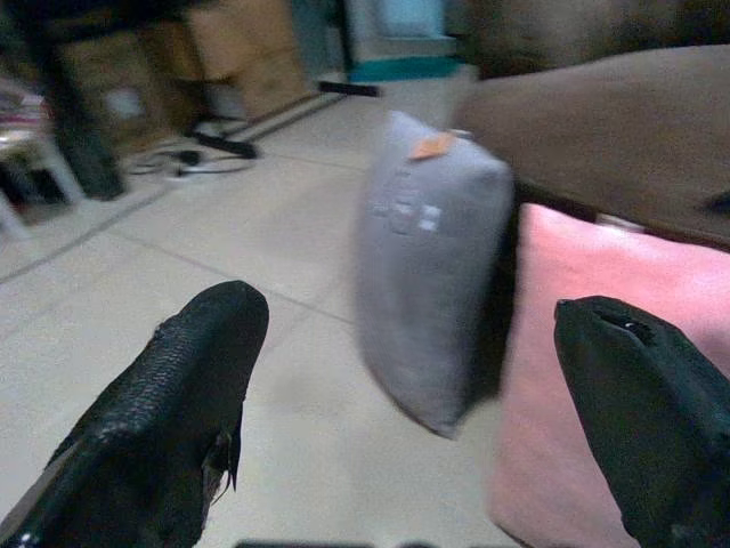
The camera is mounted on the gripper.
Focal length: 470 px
Tell me if the spot at pixel [484, 241] is farther away than the spot at pixel [576, 275]. Reply YES or NO.
YES
What's the camera depth reading for the spot at pixel [356, 367]? (in millimeters)
I'd say 792 mm.
Depth to the spot at pixel [342, 446], please. (in millimeters)
It's about 680 mm away.
Tell me which of the spot at pixel [643, 275] and the spot at pixel [343, 410] sits nearer to the lens.
Looks like the spot at pixel [643, 275].
Guess how far the spot at pixel [543, 180] is from the lens. (in millimeters)
Somewhere near 492 mm.
Estimate how far the spot at pixel [356, 367] lies from the spot at pixel [484, 241] in the physical scene. (in millimeters)
I get 372 mm.
Can you estimate how far the spot at pixel [342, 446] is from the spot at pixel [543, 180]? (in millimeters)
About 456 mm apart.
Estimate the real-world distance between the spot at pixel [576, 275] and the spot at pixel [643, 275]. (in millimeters)
The distance is about 52 mm.
